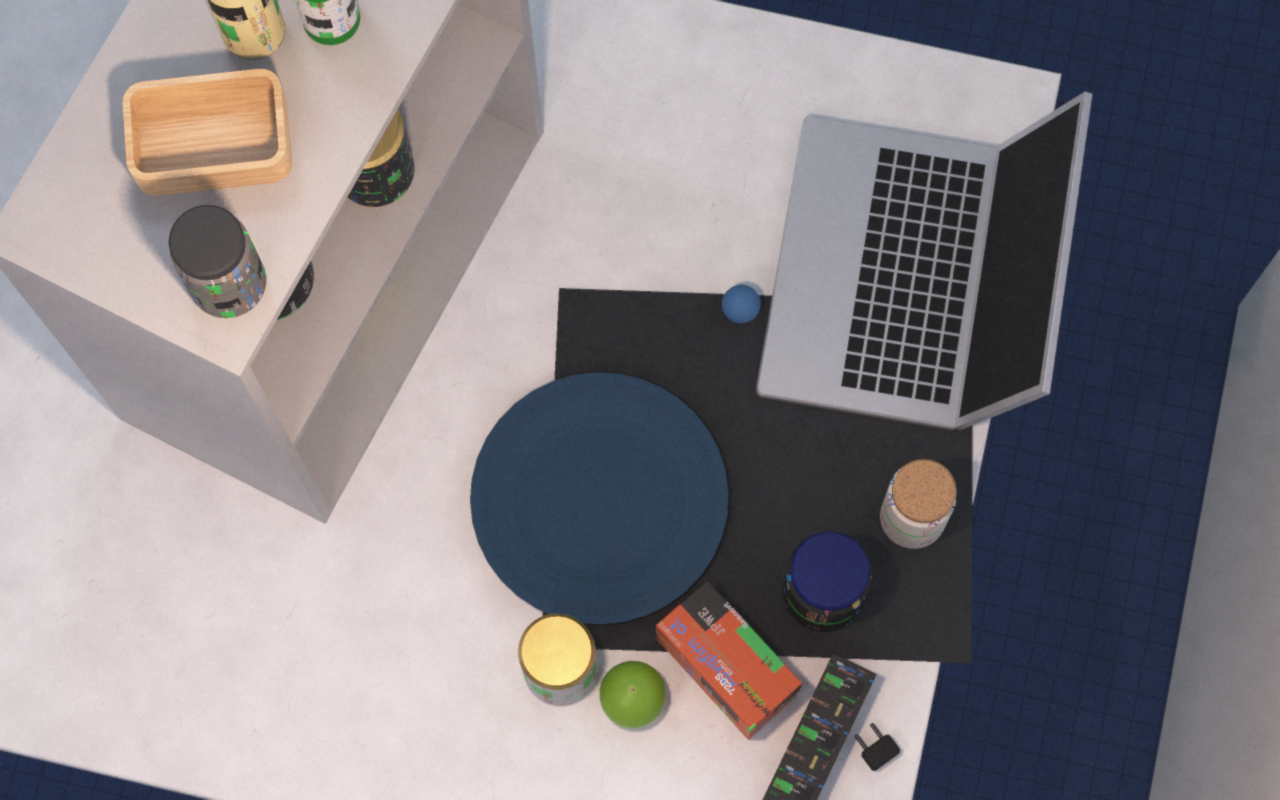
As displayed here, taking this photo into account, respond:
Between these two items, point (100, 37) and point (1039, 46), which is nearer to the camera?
point (100, 37)

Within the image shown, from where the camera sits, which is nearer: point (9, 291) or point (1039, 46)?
point (9, 291)

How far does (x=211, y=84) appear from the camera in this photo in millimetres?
2089

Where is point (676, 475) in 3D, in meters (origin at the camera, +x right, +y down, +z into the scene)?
(0.037, 0.076, 2.584)

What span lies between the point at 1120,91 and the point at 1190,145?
116mm

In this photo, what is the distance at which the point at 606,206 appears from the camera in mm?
2670

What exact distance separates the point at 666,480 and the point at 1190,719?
769 millimetres

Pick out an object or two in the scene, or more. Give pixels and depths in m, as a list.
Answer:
- ball (741, 303): 2.597 m
- tray (207, 132): 2.107 m

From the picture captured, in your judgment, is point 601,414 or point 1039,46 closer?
point 601,414

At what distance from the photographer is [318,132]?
2109 mm

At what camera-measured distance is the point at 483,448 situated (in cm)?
257.9

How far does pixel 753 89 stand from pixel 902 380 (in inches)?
14.06

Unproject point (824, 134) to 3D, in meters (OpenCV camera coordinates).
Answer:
(0.193, -0.278, 2.674)

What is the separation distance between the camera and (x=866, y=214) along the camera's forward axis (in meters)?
2.650

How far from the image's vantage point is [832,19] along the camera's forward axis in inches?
133.52

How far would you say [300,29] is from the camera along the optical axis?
2.134 metres

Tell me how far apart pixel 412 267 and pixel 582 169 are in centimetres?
20.8

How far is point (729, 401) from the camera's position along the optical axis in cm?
261.0
